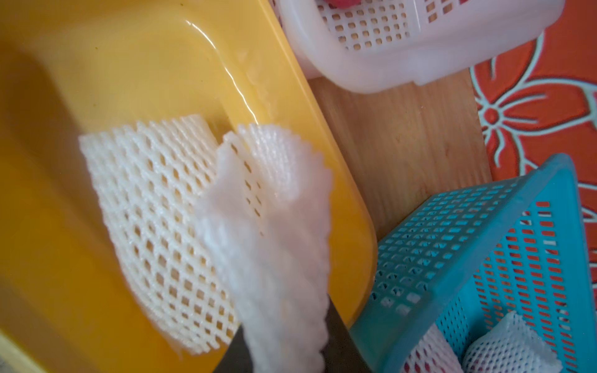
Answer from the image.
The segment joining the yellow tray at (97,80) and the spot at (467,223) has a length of 27 centimeters.
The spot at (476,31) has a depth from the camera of 14 centimeters.
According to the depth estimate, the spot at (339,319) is 7 centimeters from the camera.
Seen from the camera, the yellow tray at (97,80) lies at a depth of 13 centimeters.
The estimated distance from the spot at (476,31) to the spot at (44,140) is 28 centimeters.
